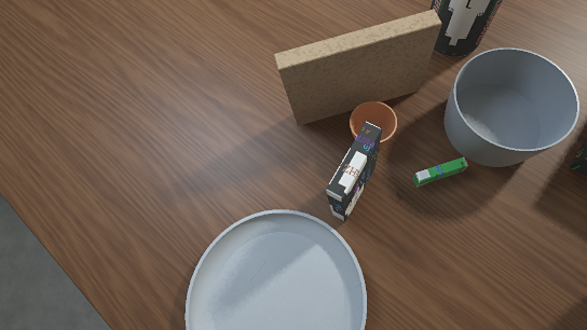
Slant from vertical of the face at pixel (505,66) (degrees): 5 degrees
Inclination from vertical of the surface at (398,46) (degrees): 0 degrees
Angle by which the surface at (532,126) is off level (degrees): 0 degrees
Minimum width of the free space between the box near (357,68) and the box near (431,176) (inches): 3.6 in
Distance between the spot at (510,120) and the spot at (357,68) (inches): 7.0 in
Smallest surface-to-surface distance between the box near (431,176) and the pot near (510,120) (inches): 0.3 in
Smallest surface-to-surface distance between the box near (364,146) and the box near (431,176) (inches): 1.5 in
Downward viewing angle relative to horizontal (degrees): 68 degrees
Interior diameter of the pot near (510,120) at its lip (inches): 4.1 in
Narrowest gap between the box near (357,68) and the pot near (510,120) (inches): 1.2 in
